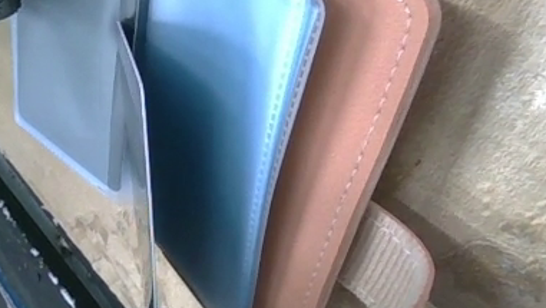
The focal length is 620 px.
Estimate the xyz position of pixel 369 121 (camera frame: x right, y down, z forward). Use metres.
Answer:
(0.016, -0.006, 0.115)

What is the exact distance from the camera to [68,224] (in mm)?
271

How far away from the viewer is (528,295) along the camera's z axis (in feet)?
0.394

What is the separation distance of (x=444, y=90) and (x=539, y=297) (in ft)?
0.133

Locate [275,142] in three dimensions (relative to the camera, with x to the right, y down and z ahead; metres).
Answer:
(0.000, -0.002, 0.123)

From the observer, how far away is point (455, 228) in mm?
127

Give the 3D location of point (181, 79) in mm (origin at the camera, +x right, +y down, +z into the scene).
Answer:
(-22, -18, 147)

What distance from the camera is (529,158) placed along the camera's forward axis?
11.3cm

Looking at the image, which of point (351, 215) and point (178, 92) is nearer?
point (351, 215)

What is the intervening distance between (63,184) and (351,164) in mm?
177

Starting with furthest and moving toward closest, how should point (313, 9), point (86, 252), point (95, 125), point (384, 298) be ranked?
point (86, 252)
point (95, 125)
point (384, 298)
point (313, 9)

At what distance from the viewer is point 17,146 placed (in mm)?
290

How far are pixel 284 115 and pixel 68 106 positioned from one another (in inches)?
3.65

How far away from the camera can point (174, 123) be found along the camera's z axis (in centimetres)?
15.4

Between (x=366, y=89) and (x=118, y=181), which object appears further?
(x=118, y=181)

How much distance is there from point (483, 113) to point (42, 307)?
28.0 centimetres

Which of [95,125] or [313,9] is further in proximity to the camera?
[95,125]

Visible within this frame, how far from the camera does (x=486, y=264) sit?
124mm

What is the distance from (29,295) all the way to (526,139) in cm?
29.9

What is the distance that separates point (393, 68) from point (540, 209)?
1.38 inches

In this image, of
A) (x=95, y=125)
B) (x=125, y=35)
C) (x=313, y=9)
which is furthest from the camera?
(x=95, y=125)

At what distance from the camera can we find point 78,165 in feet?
0.647

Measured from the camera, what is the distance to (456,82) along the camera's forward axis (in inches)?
4.65
